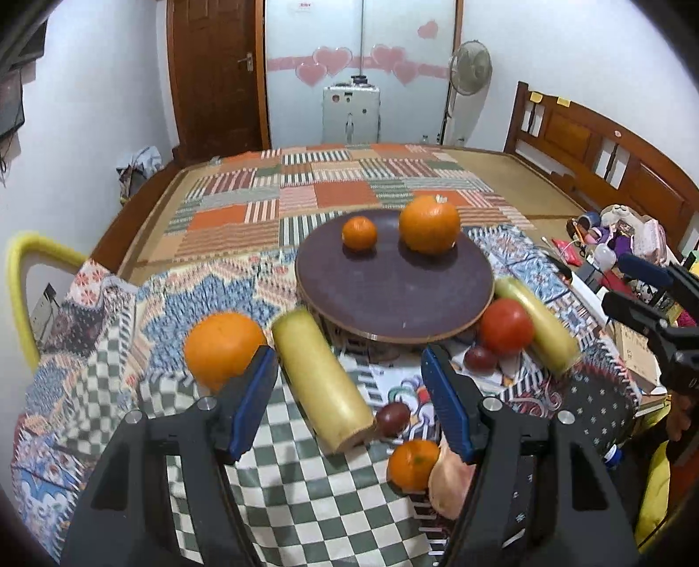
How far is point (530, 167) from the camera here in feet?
4.002

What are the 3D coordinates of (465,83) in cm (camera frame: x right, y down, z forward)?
(74.9, -129.2, 128.0)

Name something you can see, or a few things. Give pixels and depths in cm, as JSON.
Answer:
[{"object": "quilted bed", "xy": [332, 195], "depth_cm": 78.8}, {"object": "red tomato", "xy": [506, 326], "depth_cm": 17.8}, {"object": "patterned cloth", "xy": [129, 349], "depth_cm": 19.9}, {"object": "big orange", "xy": [222, 345], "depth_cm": 16.0}, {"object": "small orange", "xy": [359, 234], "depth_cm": 27.2}, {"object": "peach-coloured fruit", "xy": [449, 481], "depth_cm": 10.7}]

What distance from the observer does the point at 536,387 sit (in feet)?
0.576

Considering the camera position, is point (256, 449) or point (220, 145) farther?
point (220, 145)

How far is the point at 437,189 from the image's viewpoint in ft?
2.799

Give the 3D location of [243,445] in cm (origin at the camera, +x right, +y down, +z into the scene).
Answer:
(-3.2, 4.9, 6.7)

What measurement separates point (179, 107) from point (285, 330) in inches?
109.46

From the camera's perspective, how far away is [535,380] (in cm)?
18.1

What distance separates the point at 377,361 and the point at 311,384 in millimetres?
64

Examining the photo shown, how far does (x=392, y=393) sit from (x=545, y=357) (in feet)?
0.453

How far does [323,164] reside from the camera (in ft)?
3.202

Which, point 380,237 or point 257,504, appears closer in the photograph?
point 257,504

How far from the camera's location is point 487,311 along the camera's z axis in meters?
0.200

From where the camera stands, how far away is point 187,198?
0.810 meters

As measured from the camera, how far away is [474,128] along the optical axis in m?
1.680

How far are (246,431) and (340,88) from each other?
1781 mm

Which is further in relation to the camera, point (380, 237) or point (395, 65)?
point (395, 65)
